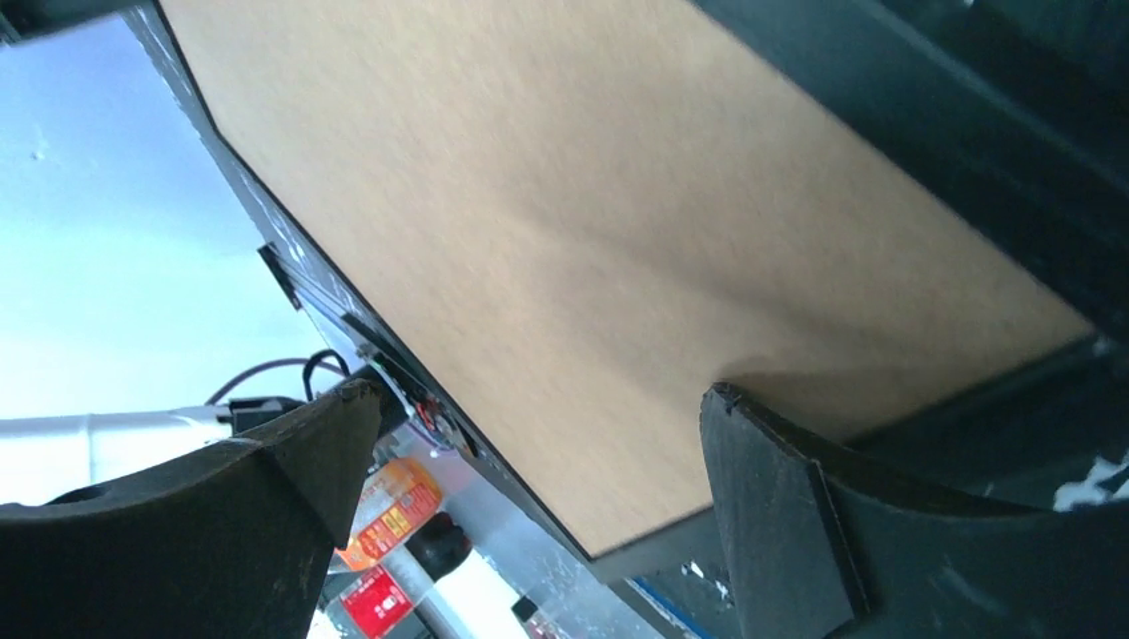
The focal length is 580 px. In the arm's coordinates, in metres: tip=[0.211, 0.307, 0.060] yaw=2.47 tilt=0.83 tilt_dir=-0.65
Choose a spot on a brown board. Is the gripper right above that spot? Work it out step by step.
Brown board: at (609, 220)
Going straight down, the gripper lands at: (643, 309)
Error right in the image ≈ -0.015 m
Error up in the image ≈ 0.025 m
Image right, in the arm's axes = (cos(yaw), sin(yaw)) = (cos(2.47), sin(2.47)) = (-0.783, 0.622)
Image up, in the arm's axes = (-sin(yaw), cos(yaw)) = (-0.622, -0.783)
Move = error right × image right + error up × image up = -0.015 × (-0.783, 0.622) + 0.025 × (-0.622, -0.783) = (-0.004, -0.029) m
Target = tip + move = (0.211, 0.307) + (-0.004, -0.029) = (0.207, 0.278) m
Length of the move = √((-0.004)² + (-0.029)²) = 0.029 m
Lined up (within 0.02 m)? 0.029 ≥ 0.02, so no
